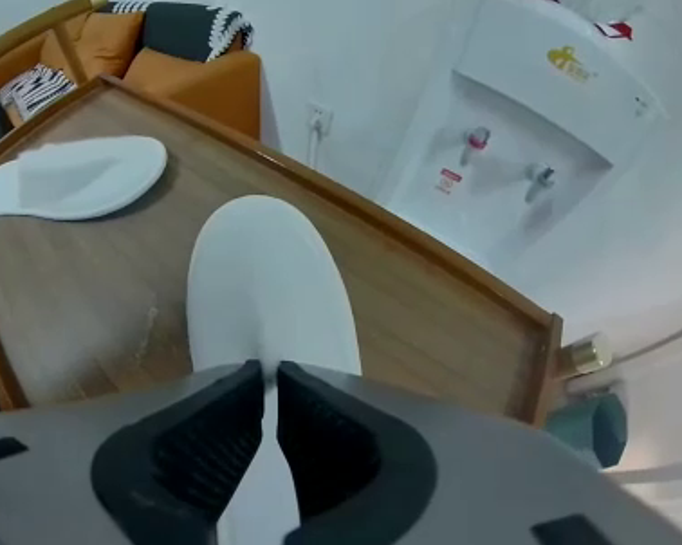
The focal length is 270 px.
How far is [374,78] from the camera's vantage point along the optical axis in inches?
23.24

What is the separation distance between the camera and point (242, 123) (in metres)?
0.786

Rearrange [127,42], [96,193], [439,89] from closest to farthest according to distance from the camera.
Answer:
[96,193] < [439,89] < [127,42]

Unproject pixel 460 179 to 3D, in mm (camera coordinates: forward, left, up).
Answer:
(429, -200, 144)

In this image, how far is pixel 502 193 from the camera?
413 millimetres

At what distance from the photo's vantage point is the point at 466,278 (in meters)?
0.214

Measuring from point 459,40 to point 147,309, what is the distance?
417 millimetres

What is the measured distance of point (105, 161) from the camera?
0.182m

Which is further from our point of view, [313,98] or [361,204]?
[313,98]

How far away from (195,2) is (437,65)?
894 mm

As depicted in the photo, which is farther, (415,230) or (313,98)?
(313,98)

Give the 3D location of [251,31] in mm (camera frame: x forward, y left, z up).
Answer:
(590, 228, 716)

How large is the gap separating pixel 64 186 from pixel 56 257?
76 millimetres

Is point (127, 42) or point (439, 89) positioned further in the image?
point (127, 42)

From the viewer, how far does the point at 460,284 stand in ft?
0.710

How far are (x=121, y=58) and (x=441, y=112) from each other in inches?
44.56

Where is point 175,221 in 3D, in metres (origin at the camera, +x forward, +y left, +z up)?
(0.192, 0.134, 0.040)

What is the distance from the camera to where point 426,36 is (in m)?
0.466

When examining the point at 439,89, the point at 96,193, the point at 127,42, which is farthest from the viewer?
the point at 127,42

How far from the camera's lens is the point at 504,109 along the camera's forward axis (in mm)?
303

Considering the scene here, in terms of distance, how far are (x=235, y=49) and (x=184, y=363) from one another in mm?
884

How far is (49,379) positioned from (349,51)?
80.4 cm

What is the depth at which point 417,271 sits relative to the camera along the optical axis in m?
0.214
